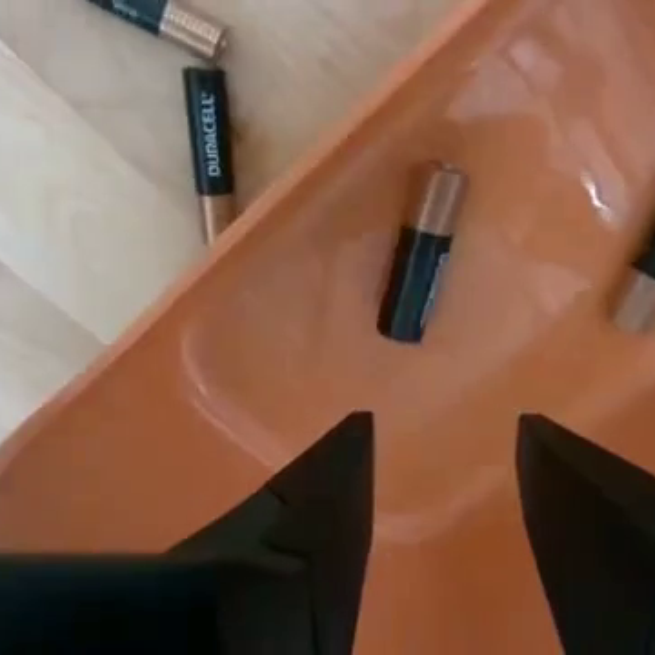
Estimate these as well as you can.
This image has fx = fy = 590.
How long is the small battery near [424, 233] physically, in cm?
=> It measures roughly 4.9 cm.
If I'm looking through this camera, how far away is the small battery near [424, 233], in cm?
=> It's 15.2 cm away.
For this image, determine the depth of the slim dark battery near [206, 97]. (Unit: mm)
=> It's about 139 mm away.
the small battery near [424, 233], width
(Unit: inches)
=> 0.5 in, roughly.
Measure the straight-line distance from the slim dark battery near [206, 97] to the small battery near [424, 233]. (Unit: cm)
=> Best guess: 6.2 cm.
